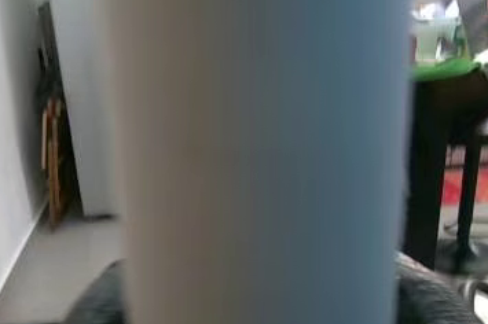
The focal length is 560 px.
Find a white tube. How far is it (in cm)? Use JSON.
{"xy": [260, 181], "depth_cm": 5.3}
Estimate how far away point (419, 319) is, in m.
0.067
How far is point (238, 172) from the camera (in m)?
0.053
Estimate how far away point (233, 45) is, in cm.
5.1
